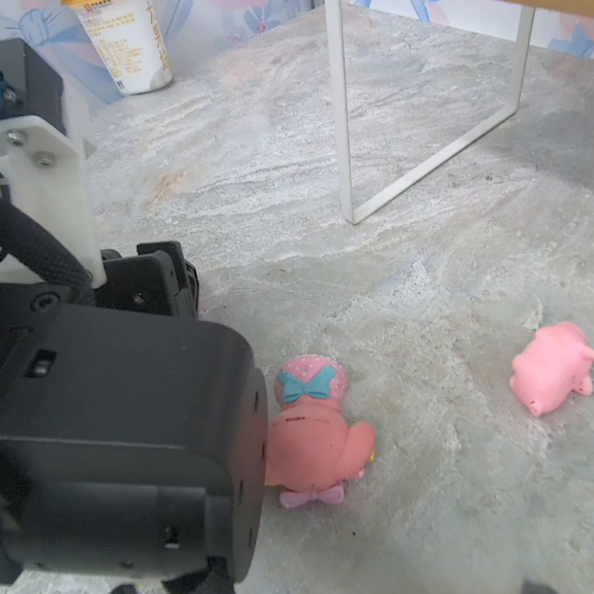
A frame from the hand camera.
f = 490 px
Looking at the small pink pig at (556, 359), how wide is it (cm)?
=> 4.1
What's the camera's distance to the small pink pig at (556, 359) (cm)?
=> 23.5
